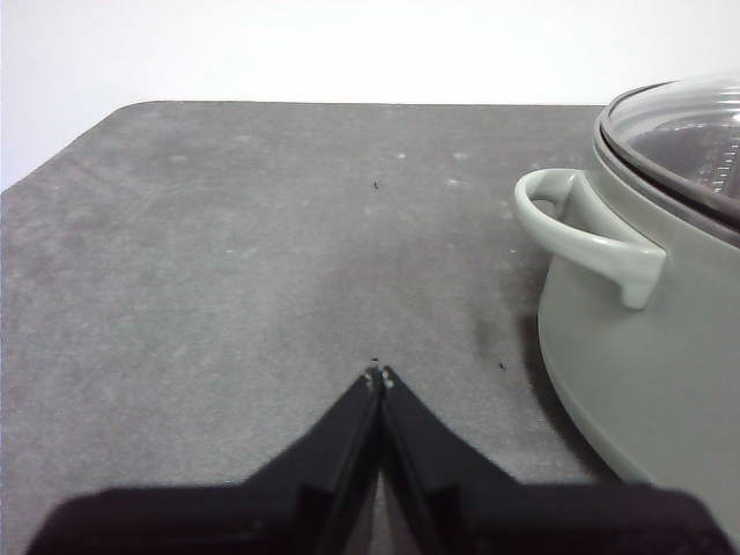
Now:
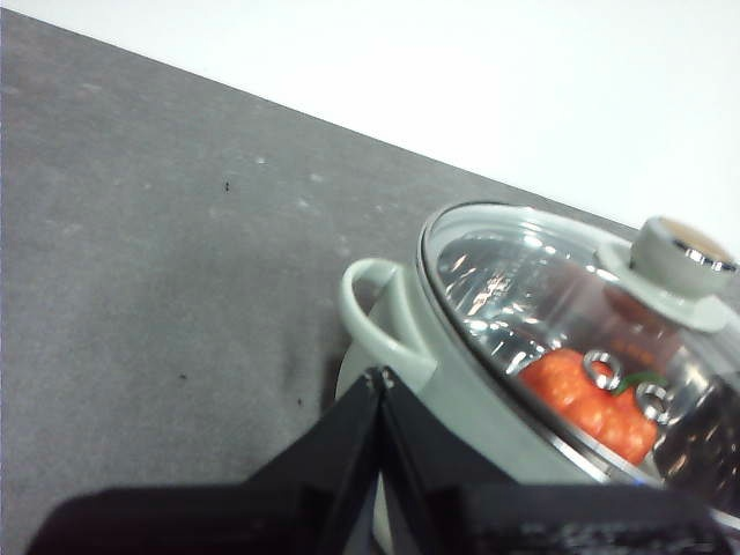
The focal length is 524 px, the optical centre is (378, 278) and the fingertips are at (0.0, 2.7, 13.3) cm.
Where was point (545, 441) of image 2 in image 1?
out of view
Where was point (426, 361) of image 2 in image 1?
[649, 252]
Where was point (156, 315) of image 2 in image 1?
[337, 308]
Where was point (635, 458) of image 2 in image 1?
out of view
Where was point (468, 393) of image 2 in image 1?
[724, 271]
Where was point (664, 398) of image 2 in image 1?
out of view
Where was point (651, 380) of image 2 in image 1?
out of view
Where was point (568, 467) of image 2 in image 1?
out of view
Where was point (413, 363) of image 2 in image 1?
[633, 259]
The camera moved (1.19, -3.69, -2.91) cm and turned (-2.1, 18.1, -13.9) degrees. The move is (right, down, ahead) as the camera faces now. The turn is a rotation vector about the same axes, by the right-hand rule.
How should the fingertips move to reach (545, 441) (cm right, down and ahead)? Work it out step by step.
Match in image 1: out of view, so can't triangulate
Depth by eye ≈ 19.6 cm
Right of the camera = (x − centre x) × depth ÷ focal length = (545 − 378) × 19.6 ÷ 524 = 6.2 cm
Down from the camera = (y − centre y) × depth ÷ focal length = (441 − 278) × 19.6 ÷ 524 = 6.1 cm
From the fingertips = (right, down, depth) − fingertips = (6.2, 6.1, 19.6) − (0.0, 2.7, 13.3) = (6.2, 3.4, 6.3) cm
Between the fingers? no
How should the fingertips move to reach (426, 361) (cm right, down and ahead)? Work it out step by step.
Match in image 1: (649, 252)
Lens distortion: small
With the camera's turn undone = (649, 252) rotated by (2.1, -18.1, 13.9) degrees = (465, 277)
Disparity in y = 277 − 361 = -84 px
Pixels from centre = 277 − 278 = -1 px
Depth = (focal length × move down − pixels from centre × move ahead) ÷ disparity = (524 × (-3.69) − (-1) × (-2.91)) ÷ (-84) = (-1933.56 − 2.91) ÷ (-84) = -1936.47 ÷ (-84) = 23.1 cm
Right of the camera = (x − centre x) × depth ÷ focal length = (426 − 378) × 23.1 ÷ 524 = 2.1 cm
Down from the camera = (y − centre y) × depth ÷ focal length = (361 − 278) × 23.1 ÷ 524 = 3.7 cm
From the fingertips = (right, down, depth) − fingertips = (2.1, 3.7, 23.1) − (0.0, 2.7, 13.3) = (2.1, 1.0, 9.8) cm
Between the fingers? no
